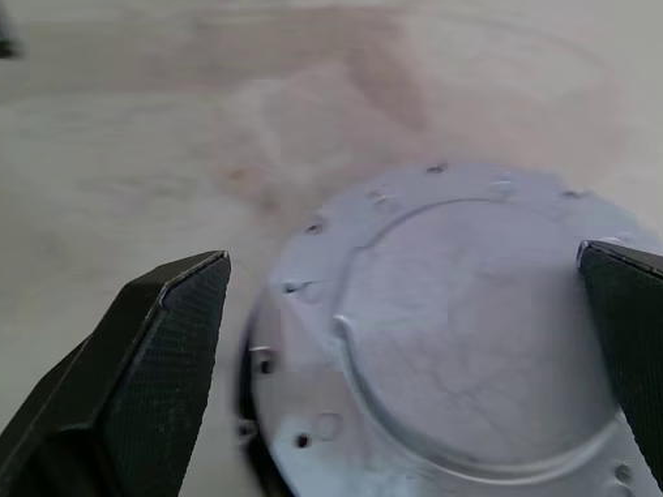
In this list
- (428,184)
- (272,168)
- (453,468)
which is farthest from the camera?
(272,168)

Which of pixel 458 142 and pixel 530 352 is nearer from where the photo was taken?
pixel 530 352

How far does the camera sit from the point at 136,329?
2.70 inches

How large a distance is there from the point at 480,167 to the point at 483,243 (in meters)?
0.027

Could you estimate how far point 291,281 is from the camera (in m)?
0.095

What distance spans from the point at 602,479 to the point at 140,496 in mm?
69

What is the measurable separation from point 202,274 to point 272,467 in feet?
0.108

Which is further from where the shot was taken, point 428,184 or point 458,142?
point 458,142

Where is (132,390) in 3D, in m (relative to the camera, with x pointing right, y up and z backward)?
(-0.024, -0.017, -0.064)

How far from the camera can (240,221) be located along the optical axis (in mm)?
161

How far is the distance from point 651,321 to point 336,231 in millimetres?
55

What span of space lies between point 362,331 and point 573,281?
4.3 cm

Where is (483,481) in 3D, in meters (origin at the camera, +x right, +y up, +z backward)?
(0.023, -0.035, -0.078)

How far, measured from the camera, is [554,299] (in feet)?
0.311

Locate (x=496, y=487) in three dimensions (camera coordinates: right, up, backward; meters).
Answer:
(0.025, -0.036, -0.078)

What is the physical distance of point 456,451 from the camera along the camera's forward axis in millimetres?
79

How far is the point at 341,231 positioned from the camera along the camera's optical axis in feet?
0.329

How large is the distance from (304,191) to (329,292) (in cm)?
7.6

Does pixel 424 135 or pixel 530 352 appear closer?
pixel 530 352

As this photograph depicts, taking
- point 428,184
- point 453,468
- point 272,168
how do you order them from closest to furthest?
point 453,468 < point 428,184 < point 272,168

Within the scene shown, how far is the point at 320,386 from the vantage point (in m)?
0.086

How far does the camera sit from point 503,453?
7.9cm

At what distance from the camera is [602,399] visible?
0.281ft
